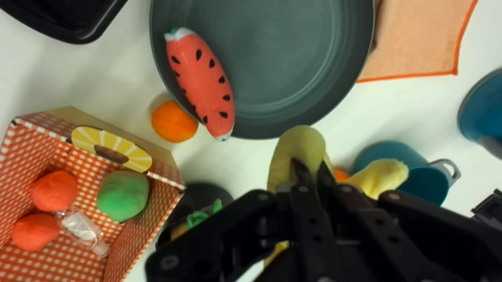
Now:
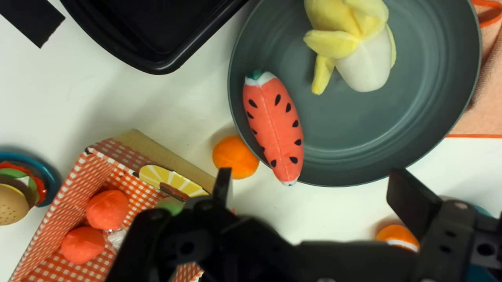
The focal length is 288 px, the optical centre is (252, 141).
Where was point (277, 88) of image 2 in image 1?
[197, 43]
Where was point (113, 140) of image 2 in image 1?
[44, 113]
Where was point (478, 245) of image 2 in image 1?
on the gripper
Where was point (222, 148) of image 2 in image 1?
[159, 113]
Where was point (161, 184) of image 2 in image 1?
[96, 147]
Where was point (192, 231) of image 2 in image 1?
on the gripper
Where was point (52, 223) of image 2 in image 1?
out of view
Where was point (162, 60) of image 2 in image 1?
[83, 28]
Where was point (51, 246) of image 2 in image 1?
[1, 237]
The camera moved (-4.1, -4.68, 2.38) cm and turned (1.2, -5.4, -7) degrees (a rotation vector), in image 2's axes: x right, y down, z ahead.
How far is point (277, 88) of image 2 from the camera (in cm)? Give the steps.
Same point in image 1: (197, 43)
Lens distortion: small
Corrected for the turn = (197, 43) rotated by (-1.2, 5.4, 7) degrees = (237, 47)
Disparity in y = 47 - 88 = -41 px
Pixels from centre = 47 - 141 = -94 px
Depth = (focal length · move down - pixels from centre · move ahead) / disparity = (288 · (-4.68) - (-94) · 2.38) / (-41) = (-1347.84 - (-223.72)) / (-41) = -1124.12 / (-41) = 27.4 cm
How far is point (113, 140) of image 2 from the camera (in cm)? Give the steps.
Same point in image 1: (44, 113)
Lens distortion: small
Corrected for the turn = (44, 113) rotated by (-1.2, 5.4, 7) degrees = (87, 99)
Disparity in y = 99 - 140 = -41 px
Pixels from centre = 99 - 141 = -42 px
Depth = (focal length · move down - pixels from centre · move ahead) / disparity = (288 · (-4.68) - (-42) · 2.38) / (-41) = (-1347.84 - (-99.96)) / (-41) = -1247.88 / (-41) = 30.4 cm
